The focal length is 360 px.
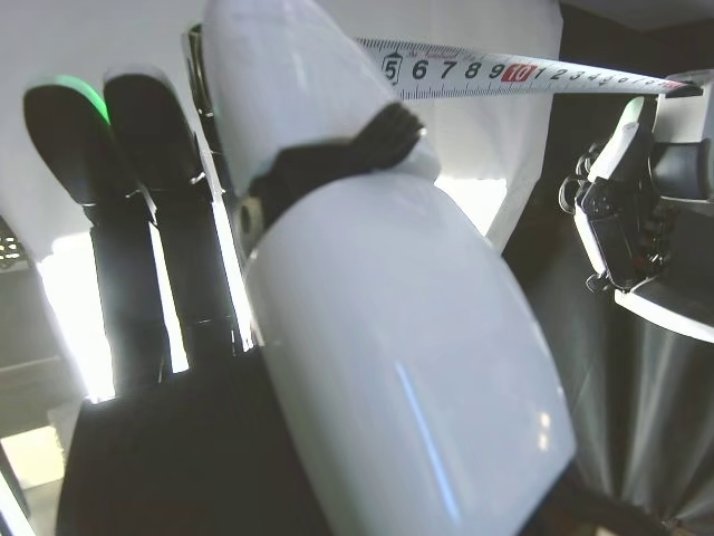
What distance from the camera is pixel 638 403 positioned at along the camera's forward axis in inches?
26.30

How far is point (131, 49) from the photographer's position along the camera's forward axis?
25.7cm

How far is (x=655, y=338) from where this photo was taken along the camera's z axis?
0.633 metres
